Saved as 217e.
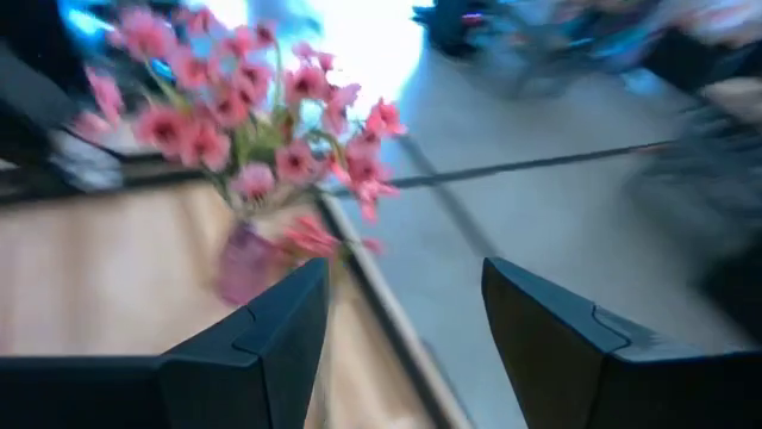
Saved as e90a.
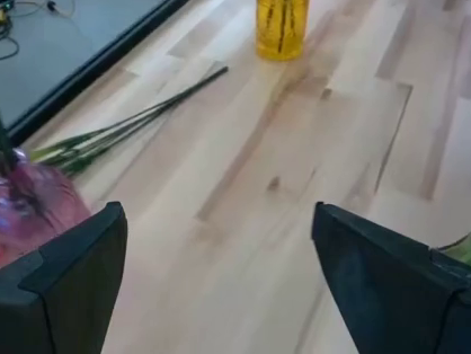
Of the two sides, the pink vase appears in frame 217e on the left.
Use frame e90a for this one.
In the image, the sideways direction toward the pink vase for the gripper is left.
